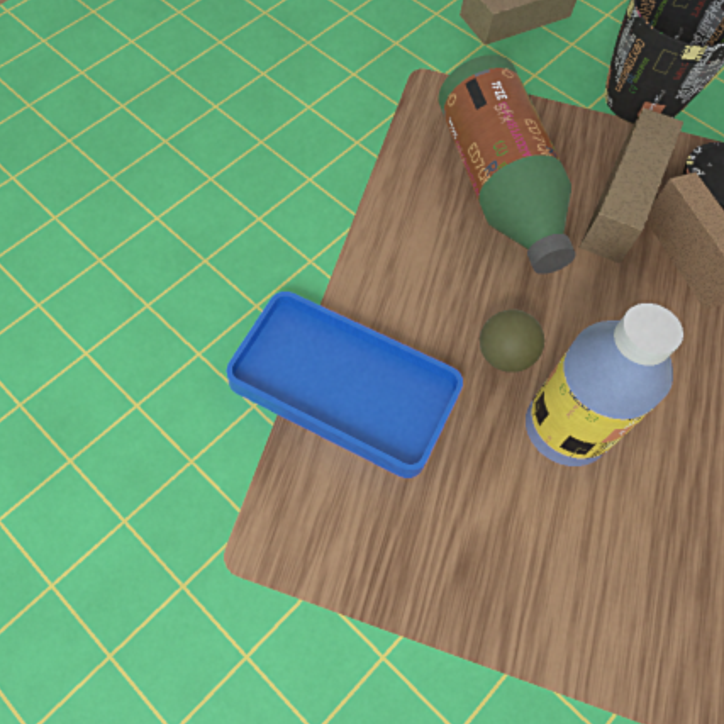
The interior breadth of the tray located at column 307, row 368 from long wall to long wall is 0.07m.
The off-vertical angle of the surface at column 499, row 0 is 89°.
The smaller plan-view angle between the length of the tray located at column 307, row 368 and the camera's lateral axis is 26°.
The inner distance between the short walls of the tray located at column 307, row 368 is 0.14m.
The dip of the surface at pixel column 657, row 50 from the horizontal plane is 87°.
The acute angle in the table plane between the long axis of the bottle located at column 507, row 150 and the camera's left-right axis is 76°.
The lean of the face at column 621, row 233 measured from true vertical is 1°.
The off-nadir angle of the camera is 28°.
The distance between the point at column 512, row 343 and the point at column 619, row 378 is 0.10m.
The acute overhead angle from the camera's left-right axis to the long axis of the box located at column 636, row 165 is 65°.
